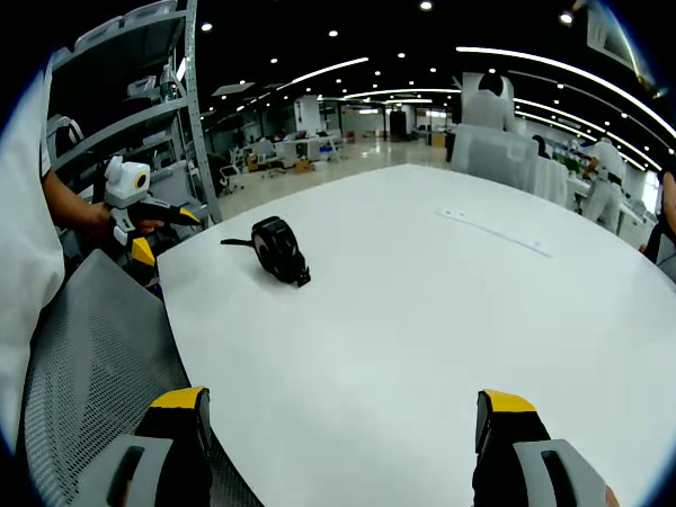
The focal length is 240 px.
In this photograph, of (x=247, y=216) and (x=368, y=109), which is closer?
(x=247, y=216)

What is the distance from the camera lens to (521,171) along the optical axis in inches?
31.86

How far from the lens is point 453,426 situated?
14.0cm

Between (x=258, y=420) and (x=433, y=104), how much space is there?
6942 mm

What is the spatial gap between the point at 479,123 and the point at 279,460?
200.4 cm

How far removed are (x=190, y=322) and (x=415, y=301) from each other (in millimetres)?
314

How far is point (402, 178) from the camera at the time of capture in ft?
2.578

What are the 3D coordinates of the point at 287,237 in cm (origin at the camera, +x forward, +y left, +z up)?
(34.5, 7.3, 2.4)

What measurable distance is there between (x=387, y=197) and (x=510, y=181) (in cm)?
73.4

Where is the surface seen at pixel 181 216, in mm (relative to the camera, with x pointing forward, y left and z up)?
(357, 277, 71)

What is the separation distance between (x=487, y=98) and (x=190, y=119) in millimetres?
1823

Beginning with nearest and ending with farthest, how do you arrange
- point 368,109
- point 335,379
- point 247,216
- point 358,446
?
point 358,446 < point 335,379 < point 247,216 < point 368,109

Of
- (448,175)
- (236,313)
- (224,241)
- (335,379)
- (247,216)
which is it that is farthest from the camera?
(448,175)

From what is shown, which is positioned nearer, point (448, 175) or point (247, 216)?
point (247, 216)

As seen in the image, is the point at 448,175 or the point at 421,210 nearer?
the point at 421,210

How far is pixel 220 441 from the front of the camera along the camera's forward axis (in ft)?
0.471

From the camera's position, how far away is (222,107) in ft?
16.242

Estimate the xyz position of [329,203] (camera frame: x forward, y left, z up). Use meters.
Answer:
(0.653, 0.024, 0.139)

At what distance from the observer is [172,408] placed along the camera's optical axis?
70 mm

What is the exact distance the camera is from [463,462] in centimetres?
11.0

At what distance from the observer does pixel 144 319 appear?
10.64 inches

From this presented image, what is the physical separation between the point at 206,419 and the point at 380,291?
0.248m

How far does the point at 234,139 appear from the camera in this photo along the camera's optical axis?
5355 millimetres
